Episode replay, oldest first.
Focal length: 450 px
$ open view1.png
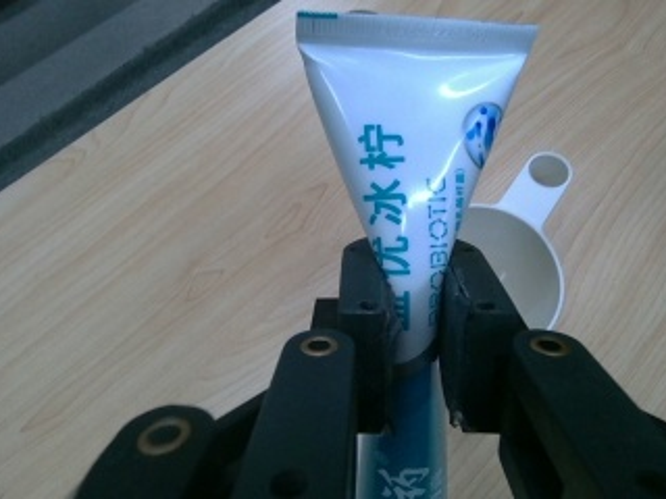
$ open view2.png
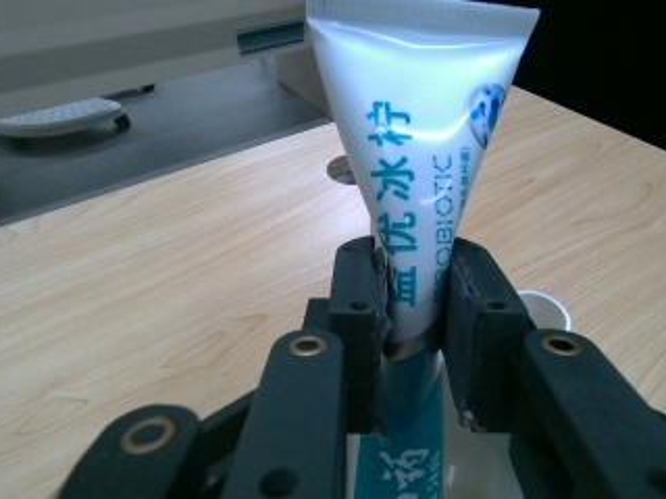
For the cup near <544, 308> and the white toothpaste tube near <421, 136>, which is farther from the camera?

the cup

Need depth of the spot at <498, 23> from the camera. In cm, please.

8.1 cm

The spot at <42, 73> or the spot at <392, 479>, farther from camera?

the spot at <42, 73>

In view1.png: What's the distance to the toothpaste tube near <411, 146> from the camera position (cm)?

8.5 cm

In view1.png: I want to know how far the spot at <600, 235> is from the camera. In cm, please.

30.0 cm

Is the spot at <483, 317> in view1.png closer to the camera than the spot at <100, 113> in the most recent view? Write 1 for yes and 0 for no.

1

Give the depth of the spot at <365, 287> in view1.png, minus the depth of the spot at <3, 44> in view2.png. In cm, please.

-101.6 cm

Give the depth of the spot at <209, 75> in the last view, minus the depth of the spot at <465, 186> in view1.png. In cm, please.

214.1 cm

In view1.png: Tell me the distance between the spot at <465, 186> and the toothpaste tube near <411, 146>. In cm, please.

1.3 cm

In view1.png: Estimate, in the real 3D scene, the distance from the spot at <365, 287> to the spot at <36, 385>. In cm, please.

31.0 cm

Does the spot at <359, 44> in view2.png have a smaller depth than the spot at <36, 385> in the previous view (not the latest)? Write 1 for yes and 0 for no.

1

